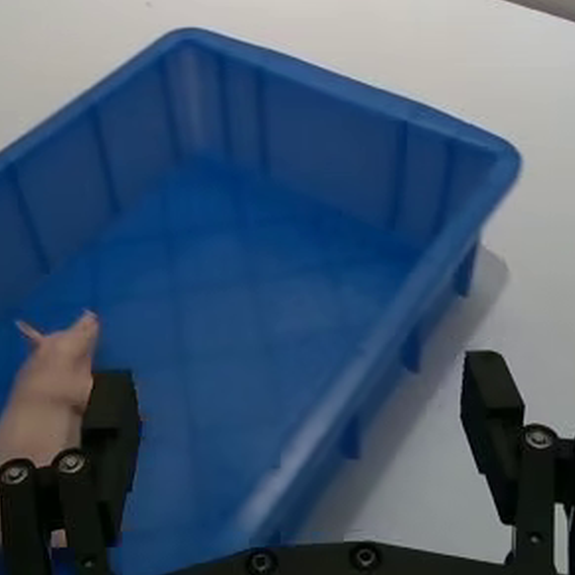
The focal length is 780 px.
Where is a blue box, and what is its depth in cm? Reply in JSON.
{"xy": [265, 218], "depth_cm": 38.0}
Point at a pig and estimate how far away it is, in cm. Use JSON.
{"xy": [40, 419], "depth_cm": 26.7}
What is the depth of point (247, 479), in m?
0.287
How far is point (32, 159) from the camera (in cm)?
31.9
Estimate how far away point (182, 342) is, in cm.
32.9
